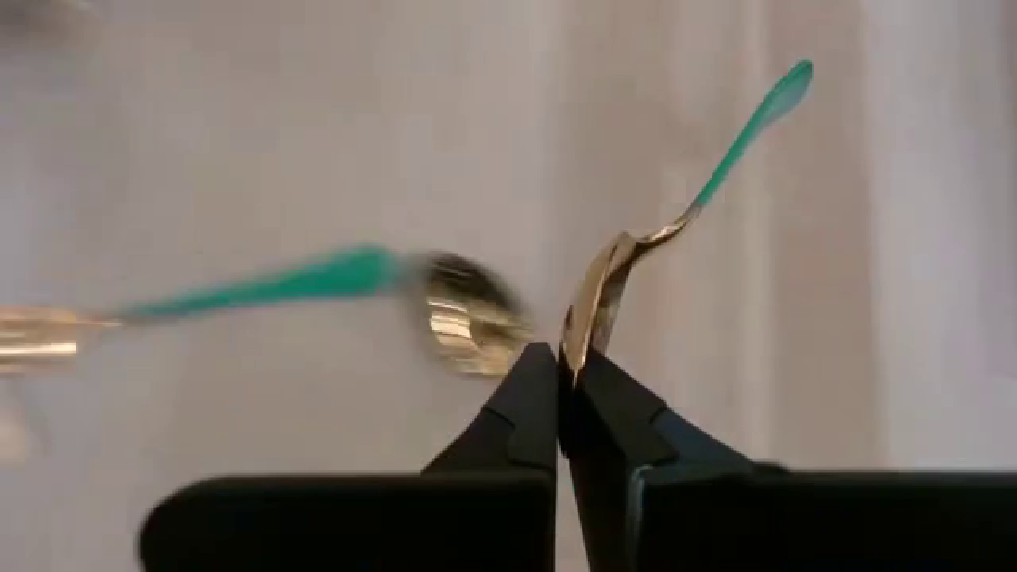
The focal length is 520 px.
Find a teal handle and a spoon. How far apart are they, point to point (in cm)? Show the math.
Teal handle: at (358, 270), depth ≈ 20.9 cm
Spoon: at (471, 315), depth ≈ 21.0 cm
Difference in the image plane ≈ 4.9 cm
Depth difference = 21.0 - 20.9 = 0.1 cm
Straight-line distance = √(difference in the image plane² + depth difference²) = √(4.9² + 0.1²) = 4.9 cm
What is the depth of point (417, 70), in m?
0.223
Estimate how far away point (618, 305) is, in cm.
21.5
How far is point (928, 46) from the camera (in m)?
0.245
